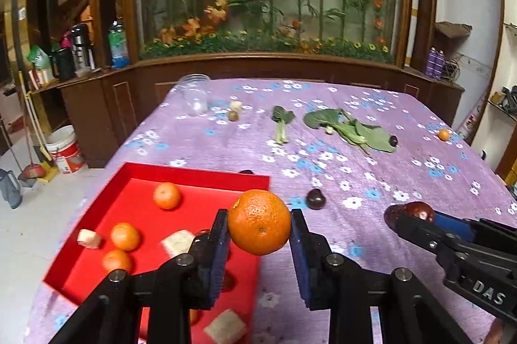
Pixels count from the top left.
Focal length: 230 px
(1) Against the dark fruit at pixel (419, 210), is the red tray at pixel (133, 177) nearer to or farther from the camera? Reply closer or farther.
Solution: farther
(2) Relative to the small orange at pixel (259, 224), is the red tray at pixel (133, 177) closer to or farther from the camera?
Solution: farther
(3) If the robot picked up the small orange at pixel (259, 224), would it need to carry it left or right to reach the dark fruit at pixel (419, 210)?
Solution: right
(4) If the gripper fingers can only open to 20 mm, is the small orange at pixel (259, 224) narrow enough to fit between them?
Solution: no
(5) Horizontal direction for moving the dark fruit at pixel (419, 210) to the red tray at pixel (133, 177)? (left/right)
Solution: left
